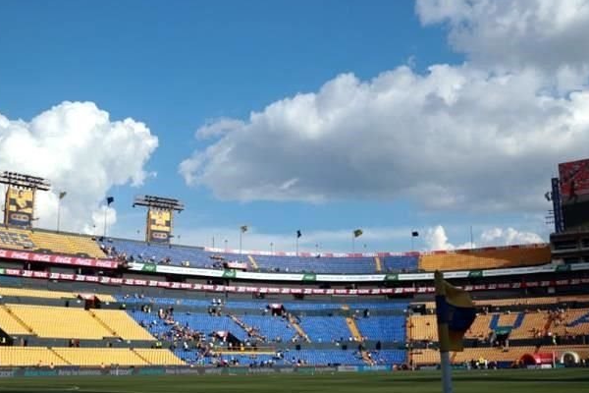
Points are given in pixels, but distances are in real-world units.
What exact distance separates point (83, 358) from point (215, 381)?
29864mm

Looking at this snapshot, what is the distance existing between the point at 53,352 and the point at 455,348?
246ft

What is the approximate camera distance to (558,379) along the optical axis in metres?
43.9

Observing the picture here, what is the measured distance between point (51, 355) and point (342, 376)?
1287 inches

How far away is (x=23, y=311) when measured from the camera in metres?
79.0

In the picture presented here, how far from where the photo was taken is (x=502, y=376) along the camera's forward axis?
170 feet

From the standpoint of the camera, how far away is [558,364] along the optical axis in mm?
79310

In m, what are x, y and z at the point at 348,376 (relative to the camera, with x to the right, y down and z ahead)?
(4.91, 16.54, 61.45)

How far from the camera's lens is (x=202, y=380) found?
53.7 m

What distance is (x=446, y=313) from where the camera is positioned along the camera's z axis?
5.74m

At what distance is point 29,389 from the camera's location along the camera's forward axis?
3792 centimetres

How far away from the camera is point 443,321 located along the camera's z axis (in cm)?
568

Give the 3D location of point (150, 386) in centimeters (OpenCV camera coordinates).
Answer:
(-897, 1187, 4189)

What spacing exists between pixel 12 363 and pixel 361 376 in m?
36.1

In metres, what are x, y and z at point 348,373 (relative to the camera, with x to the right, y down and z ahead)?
(5.95, 19.36, 73.13)

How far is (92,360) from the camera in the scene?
75.4m
